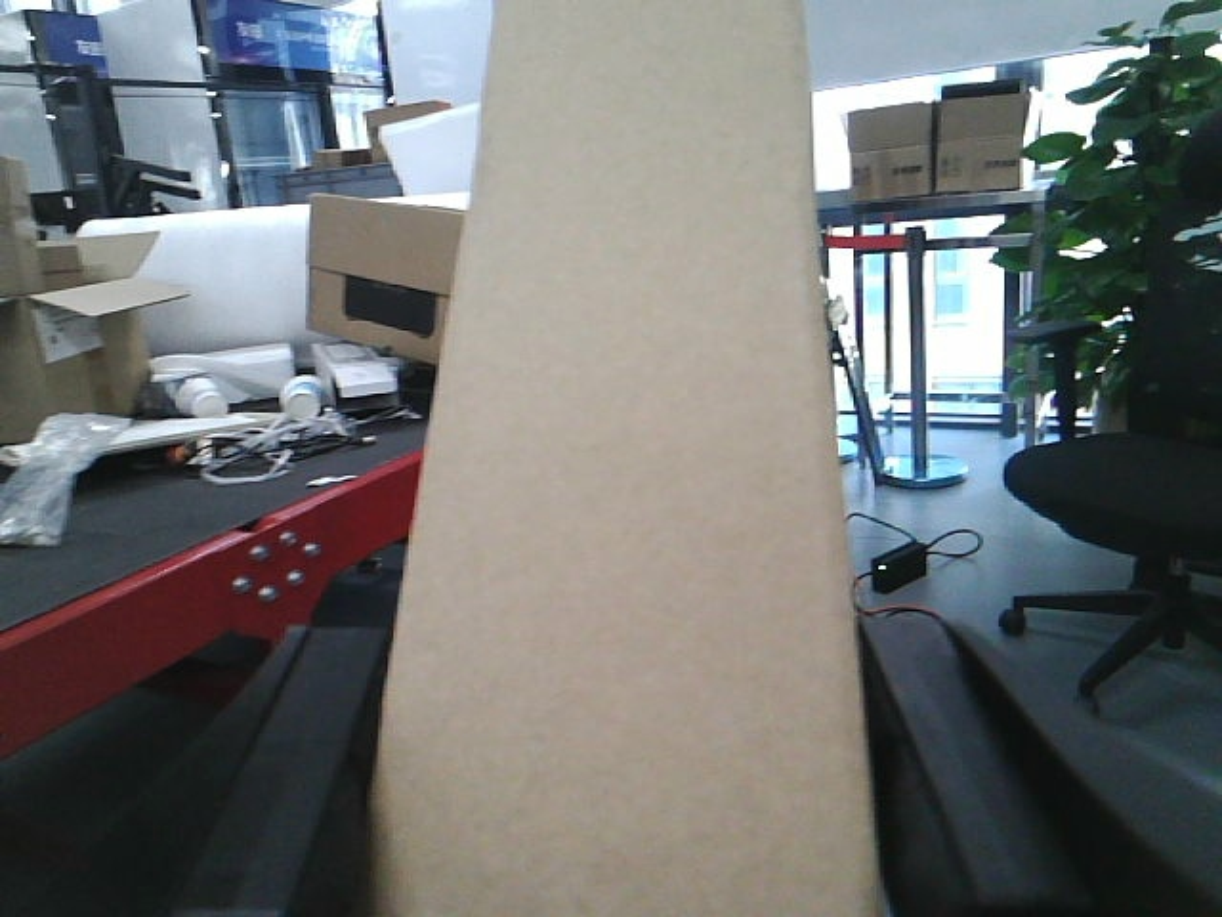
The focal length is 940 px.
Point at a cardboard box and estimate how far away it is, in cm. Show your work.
Pixel: (982, 119)
Edges: (983, 85), (983, 190)
Size in the image = 190 - 85 = 105 px
True size ≈ 39.1 cm
Distance = focal length × true size / size in the image = 940 × 39.1 / 105 = 350.0 cm
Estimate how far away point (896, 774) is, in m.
0.084
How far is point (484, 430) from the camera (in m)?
0.094
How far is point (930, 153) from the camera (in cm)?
379.7
